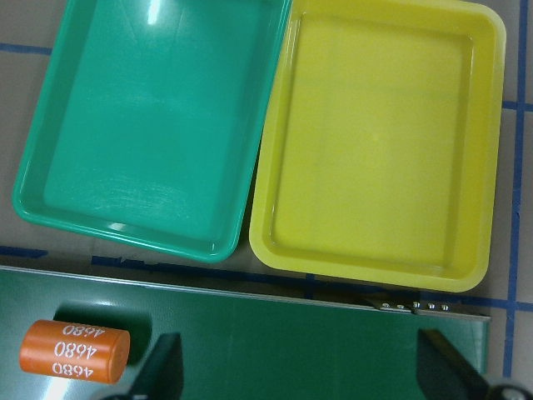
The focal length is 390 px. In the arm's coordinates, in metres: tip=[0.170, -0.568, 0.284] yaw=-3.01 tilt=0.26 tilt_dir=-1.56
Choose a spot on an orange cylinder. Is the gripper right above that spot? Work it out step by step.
Orange cylinder: at (56, 349)
Spot straight below the gripper: (273, 289)
Error right in the picture ≈ -0.195 m
Error up in the picture ≈ -0.043 m
Picture right, in the arm's axes = (cos(yaw), sin(yaw)) = (cos(-3.01), sin(-3.01)) = (-0.991, -0.131)
Picture up, in the arm's axes = (-sin(yaw), cos(yaw)) = (0.131, -0.991)
Move = error right × picture right + error up × picture up = -0.195 × (-0.991, -0.131) + (-0.043) × (0.131, -0.991) = (0.188, 0.068) m
New position = tip + move = (0.170, -0.568) + (0.188, 0.068) = (0.358, -0.500) m
Distance to move = √(0.188² + 0.068²) = 0.200 m
Lined up (within 0.02 m)? 0.200 ≥ 0.02, so no
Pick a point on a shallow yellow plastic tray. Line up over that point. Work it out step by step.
Shallow yellow plastic tray: at (376, 172)
Spot straight below the gripper: (273, 289)
Error right in the picture ≈ 0.122 m
Error up in the picture ≈ 0.130 m
Picture right, in the arm's axes = (cos(yaw), sin(yaw)) = (cos(-3.01), sin(-3.01)) = (-0.991, -0.131)
Picture up, in the arm's axes = (-sin(yaw), cos(yaw)) = (0.131, -0.991)
Move = error right × picture right + error up × picture up = 0.122 × (-0.991, -0.131) + 0.130 × (0.131, -0.991) = (-0.104, -0.145) m
New position = tip + move = (0.170, -0.568) + (-0.104, -0.145) = (0.066, -0.713) m
Distance to move = √((-0.104)² + (-0.145)²) = 0.178 m
Lined up already (within 0.02 m)? 0.178 ≥ 0.02, so no
